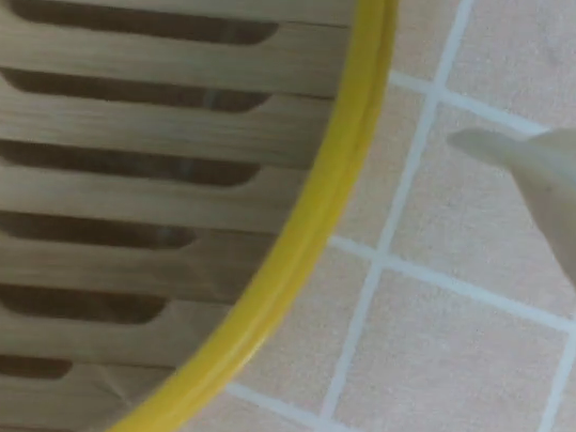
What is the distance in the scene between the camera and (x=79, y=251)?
0.19 meters

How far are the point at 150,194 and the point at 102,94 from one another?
22 millimetres

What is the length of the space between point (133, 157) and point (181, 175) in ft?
0.03

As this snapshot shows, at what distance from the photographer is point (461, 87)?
0.22 metres

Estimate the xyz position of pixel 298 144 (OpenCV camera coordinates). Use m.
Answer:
(0.002, -0.014, 0.188)

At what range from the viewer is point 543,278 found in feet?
0.72

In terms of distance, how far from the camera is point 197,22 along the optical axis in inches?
7.48

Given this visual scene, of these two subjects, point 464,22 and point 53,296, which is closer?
point 53,296

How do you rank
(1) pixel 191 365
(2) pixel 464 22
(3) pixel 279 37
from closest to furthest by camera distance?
(1) pixel 191 365 < (3) pixel 279 37 < (2) pixel 464 22

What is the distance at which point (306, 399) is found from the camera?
22.2 cm

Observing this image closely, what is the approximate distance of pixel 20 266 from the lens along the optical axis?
0.640 ft

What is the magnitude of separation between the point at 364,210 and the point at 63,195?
0.07 m

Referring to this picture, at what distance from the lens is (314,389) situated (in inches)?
8.74

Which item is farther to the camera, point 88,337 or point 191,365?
point 88,337

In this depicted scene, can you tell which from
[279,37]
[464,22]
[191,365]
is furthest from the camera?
[464,22]

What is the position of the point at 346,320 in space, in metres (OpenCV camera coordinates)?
(0.013, 0.024, 0.221)

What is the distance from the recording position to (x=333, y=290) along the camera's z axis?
0.22m

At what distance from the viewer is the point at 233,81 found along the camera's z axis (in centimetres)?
18.9

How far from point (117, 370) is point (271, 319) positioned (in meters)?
0.05

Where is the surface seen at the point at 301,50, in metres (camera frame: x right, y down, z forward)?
(0.003, -0.032, 0.186)

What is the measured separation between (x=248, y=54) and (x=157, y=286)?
49 millimetres

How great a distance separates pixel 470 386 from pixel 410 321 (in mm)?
20

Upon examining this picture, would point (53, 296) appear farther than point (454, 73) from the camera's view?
No
